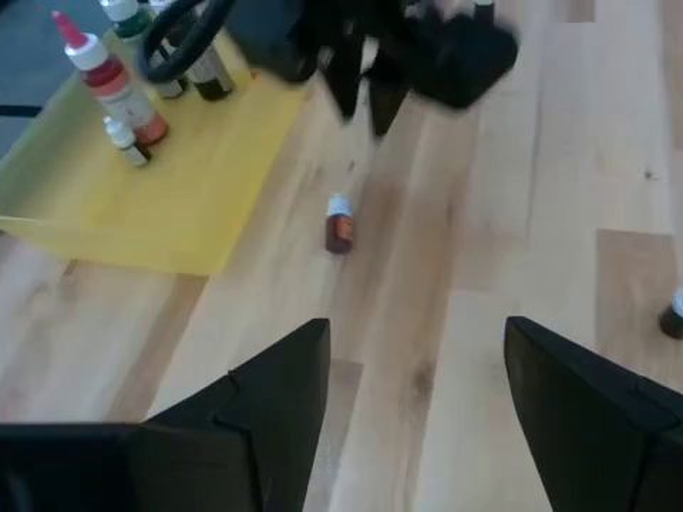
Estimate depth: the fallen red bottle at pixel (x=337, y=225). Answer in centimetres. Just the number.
32.7
